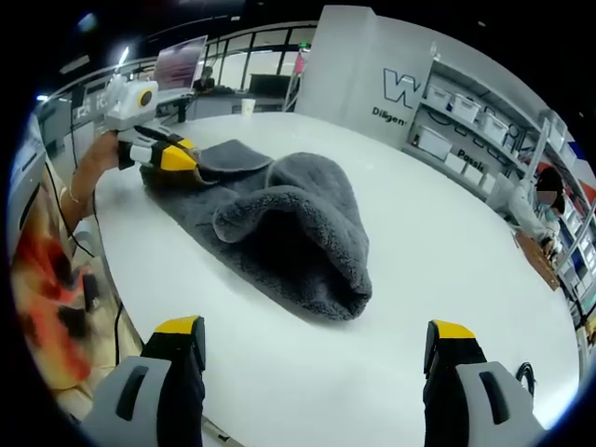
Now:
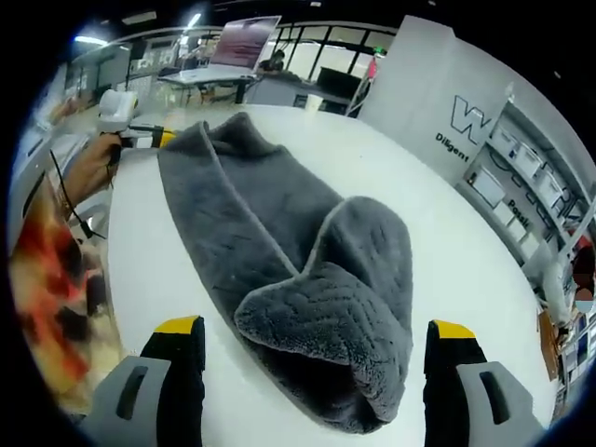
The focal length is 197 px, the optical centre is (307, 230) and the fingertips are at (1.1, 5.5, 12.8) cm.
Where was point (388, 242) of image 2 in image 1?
[325, 176]
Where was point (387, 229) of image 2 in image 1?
[322, 168]
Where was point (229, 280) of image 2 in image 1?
[207, 217]
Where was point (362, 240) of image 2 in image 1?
[302, 177]
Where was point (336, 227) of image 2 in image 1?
[279, 170]
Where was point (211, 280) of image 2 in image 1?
[193, 222]
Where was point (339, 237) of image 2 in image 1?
[282, 176]
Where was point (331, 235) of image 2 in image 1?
[275, 175]
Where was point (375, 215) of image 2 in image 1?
[310, 161]
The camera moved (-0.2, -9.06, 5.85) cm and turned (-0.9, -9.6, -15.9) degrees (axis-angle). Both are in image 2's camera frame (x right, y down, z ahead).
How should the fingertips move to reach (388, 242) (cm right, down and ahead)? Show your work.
Match in image 1: (325, 176)
Lens distortion: small
Corrected for the turn = (325, 176) rotated by (0.9, 9.6, 15.9) degrees = (374, 183)
Parallax in y = 183 - 242 = -59 px
Pixels from centre = 183 - 230 = -47 px
Depth = (focal length · move down - pixels from centre · move ahead) / parallax = (197 · (-9.06) - (-47) · 5.85) / (-59) = (-1784.82 - (-274.95)) / (-59) = -1509.87 / (-59) = 25.6 cm
Right of the camera ≈ 11.2 cm
Down from the camera ≈ 1.6 cm
From the fingertips = (right, down, depth) - fingertips = (11.2, 1.6, 25.6) - (1.1, 5.5, 12.8) = (10.1, -3.9, 12.8) cm
Between the fingers? no
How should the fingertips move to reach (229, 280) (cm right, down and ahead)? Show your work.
Match in image 1: (207, 217)
Lens distortion: too large to triangulate
Estimated depth ≈ 16.9 cm
Right of the camera ≈ -7.3 cm
Down from the camera ≈ 4.6 cm
From the fingertips = (right, down, depth) - fingertips = (-7.3, 4.6, 16.9) - (1.1, 5.5, 12.8) = (-8.4, -0.9, 4.1) cm
Between the fingers? no
